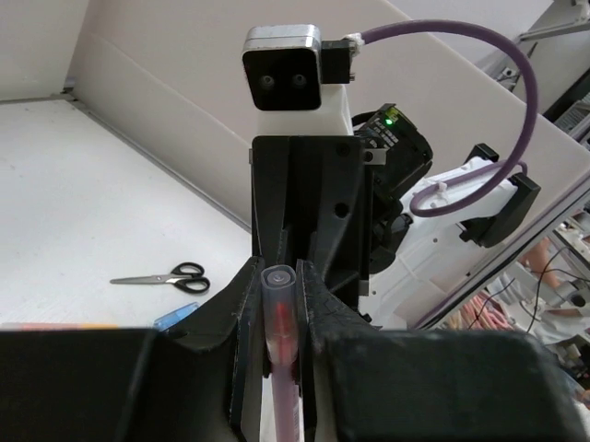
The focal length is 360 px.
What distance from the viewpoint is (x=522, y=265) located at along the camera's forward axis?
31.75 inches

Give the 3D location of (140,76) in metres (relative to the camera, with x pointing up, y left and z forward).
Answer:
(0.335, 0.352, 0.802)

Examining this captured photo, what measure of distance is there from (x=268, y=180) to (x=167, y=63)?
2.385 feet

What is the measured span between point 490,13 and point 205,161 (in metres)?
1.49

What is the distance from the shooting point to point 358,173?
0.18m

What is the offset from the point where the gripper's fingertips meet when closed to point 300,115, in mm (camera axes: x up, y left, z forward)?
(80, -7, 60)

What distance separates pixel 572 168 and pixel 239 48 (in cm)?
69.6

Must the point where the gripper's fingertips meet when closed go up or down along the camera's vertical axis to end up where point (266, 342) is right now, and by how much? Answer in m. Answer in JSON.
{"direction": "down", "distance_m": 0.024}

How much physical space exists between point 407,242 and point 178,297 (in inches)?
14.75

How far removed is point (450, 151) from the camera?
0.72m

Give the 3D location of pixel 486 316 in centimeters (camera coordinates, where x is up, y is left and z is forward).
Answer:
(-28.4, -59.5, 113.0)

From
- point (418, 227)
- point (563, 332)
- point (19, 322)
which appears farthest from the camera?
point (563, 332)

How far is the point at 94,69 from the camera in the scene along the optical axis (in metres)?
0.82

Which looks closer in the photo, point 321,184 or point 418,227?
point 321,184

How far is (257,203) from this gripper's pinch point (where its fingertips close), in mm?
47

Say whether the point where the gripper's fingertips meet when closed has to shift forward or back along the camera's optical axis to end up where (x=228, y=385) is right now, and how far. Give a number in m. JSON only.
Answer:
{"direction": "back", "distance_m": 0.087}

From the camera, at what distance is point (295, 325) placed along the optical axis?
12.0 centimetres

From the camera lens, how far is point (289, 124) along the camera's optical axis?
21.1 centimetres

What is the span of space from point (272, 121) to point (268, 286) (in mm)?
126

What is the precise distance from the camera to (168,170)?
0.81 m

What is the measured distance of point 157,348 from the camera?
3.9 centimetres

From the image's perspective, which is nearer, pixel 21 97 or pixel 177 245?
pixel 177 245

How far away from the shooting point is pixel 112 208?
2.047 feet

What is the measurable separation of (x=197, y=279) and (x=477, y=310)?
0.91 meters

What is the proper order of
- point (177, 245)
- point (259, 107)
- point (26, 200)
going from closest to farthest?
point (259, 107) → point (26, 200) → point (177, 245)

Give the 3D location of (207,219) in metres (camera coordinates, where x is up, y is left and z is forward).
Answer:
(0.014, 0.190, 0.765)

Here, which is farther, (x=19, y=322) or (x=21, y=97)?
(x=21, y=97)
